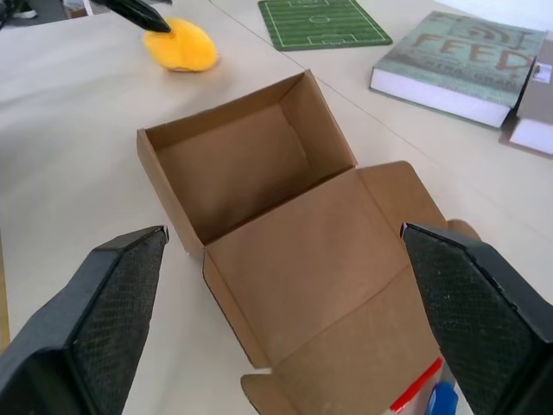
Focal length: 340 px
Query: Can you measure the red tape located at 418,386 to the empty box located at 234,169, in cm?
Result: 20.6 centimetres.
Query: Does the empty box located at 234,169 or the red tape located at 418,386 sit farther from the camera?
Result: The empty box.
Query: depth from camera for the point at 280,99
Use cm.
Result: 31.1 centimetres.
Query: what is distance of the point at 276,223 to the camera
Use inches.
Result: 9.1 inches.
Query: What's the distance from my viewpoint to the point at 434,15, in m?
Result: 0.556 metres.
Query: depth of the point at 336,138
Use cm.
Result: 28.2 centimetres.
